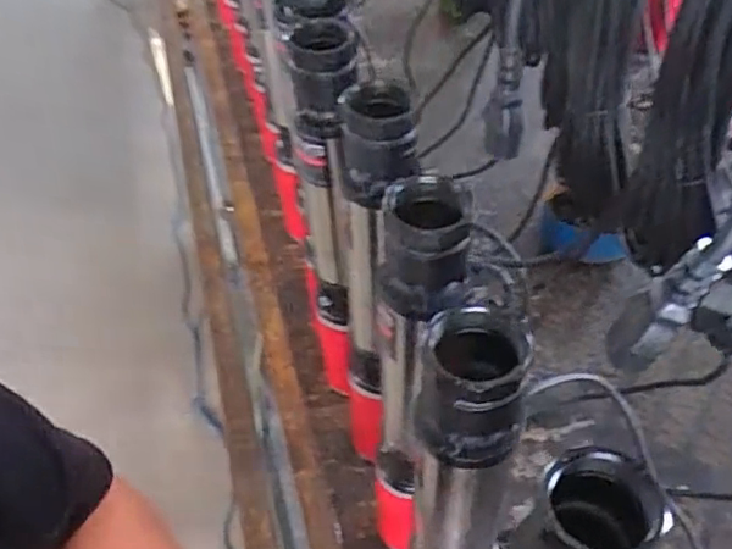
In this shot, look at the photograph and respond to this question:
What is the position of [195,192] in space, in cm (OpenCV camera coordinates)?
(-25.6, -12.0, 114.8)

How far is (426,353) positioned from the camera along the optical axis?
0.374m

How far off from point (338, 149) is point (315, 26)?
0.098m

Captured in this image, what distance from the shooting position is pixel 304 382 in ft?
2.937

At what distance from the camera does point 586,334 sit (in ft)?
3.058

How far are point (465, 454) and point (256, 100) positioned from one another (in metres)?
1.013

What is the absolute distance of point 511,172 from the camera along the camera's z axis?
1.068 m

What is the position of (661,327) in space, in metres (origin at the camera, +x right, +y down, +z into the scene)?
(0.109, 0.020, 0.260)

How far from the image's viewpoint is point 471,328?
39.2 cm

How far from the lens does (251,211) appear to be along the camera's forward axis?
44.92 inches

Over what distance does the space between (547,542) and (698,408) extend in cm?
62.7

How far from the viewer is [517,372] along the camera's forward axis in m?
0.347

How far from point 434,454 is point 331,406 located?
475 mm

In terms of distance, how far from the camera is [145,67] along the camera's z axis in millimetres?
2761

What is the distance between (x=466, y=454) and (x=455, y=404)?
0.042m

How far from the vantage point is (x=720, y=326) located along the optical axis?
269 mm

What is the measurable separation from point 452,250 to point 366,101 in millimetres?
159

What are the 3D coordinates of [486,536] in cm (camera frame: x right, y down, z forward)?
(8.0, 17.5, 46.3)
